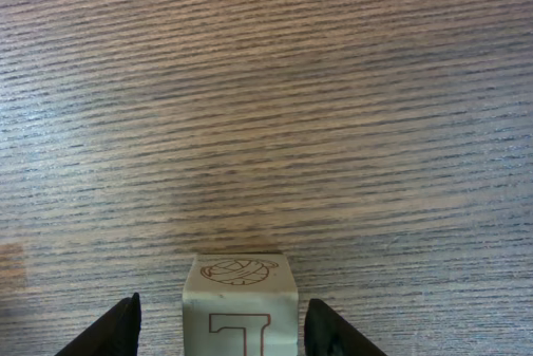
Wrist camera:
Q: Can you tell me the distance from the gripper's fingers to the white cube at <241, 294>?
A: 1 centimetre
